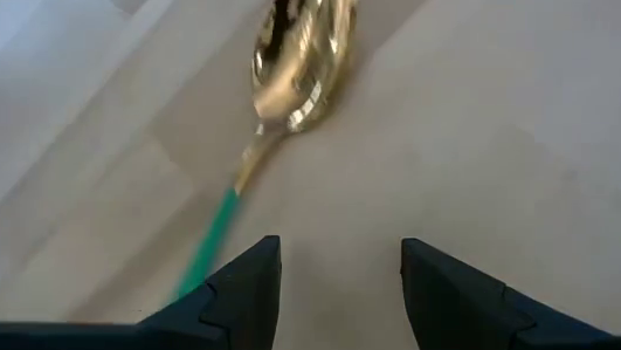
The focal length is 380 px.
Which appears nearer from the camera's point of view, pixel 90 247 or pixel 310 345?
pixel 310 345

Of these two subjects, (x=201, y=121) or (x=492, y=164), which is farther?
(x=201, y=121)

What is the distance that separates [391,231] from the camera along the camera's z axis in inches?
4.72

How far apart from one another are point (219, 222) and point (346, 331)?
0.187ft

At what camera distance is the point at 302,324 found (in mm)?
119

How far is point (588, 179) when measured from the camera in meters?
0.11

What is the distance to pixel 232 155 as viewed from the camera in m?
0.14

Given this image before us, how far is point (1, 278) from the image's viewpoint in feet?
0.50

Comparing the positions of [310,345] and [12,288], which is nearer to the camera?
[310,345]

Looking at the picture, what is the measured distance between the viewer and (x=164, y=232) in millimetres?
139

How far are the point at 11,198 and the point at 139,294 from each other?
0.268ft

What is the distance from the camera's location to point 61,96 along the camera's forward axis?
0.550 feet

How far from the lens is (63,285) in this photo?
0.14m

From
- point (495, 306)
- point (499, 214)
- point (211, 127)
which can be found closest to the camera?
point (495, 306)

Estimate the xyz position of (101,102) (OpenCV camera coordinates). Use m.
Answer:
(-0.091, -0.031, 0.161)

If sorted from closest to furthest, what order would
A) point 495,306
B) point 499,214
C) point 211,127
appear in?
1. point 495,306
2. point 499,214
3. point 211,127

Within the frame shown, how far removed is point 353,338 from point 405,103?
7.7cm

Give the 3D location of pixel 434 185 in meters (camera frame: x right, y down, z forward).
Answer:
(0.039, 0.003, 0.120)

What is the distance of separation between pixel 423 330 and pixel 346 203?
0.161 feet

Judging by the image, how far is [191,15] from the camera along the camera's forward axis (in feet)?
0.53

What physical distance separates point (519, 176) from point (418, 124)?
1.33 inches

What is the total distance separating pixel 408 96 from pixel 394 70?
11 mm

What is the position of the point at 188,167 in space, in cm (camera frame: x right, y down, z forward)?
(-4.6, -0.3, 14.3)
